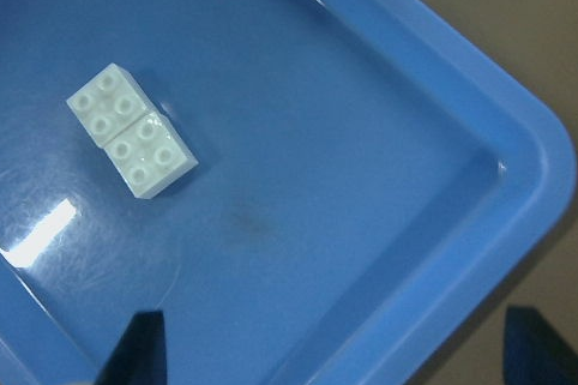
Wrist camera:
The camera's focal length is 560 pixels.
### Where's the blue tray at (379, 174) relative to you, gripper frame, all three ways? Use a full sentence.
I'd say 3.2 centimetres to the right, 1.7 centimetres up and 12.2 centimetres forward.

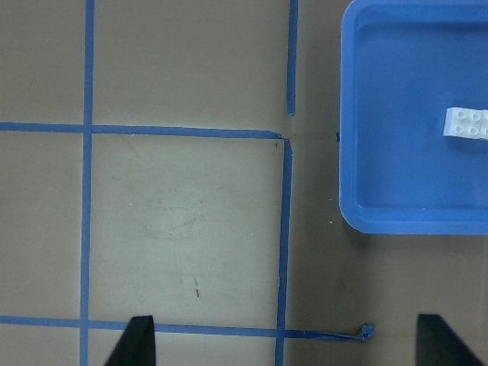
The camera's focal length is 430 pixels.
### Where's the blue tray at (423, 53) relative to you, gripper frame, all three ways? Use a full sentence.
I'd say 18.1 centimetres to the right, 14.9 centimetres up and 35.8 centimetres forward.

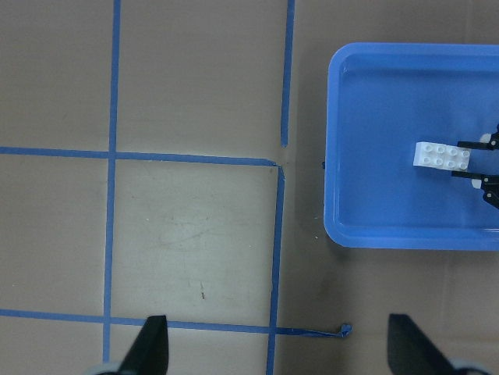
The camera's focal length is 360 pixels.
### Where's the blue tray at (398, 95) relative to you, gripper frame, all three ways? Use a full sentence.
I'd say 18.6 centimetres to the right, 14.6 centimetres up and 35.6 centimetres forward.

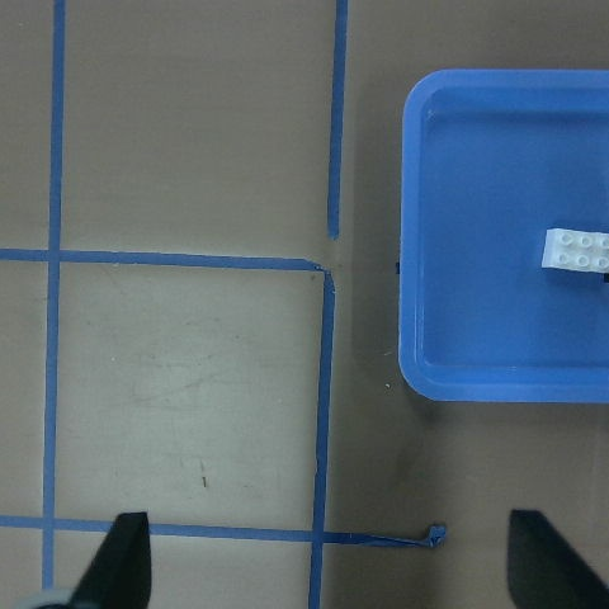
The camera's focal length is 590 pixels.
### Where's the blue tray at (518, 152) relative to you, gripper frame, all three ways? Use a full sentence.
I'd say 18.2 centimetres to the right, 14.9 centimetres up and 35.9 centimetres forward.

